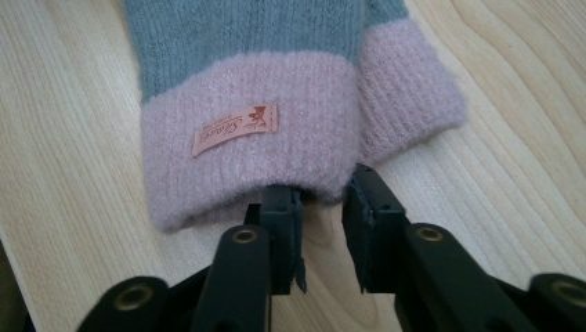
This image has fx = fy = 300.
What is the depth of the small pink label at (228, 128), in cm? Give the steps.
Physical size ≈ 2.9 cm
Edge pixels: (193, 139), (276, 114)
Size in pixels = sqrt((276 - 193)^2 + (139 - 114)^2) = 87 px
Depth = focal length * physical size / size in pixels = 300 * 2.9 / 87 = 10.0 cm
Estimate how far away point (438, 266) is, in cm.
6.0
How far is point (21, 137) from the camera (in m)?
0.129
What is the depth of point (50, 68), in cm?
13.4
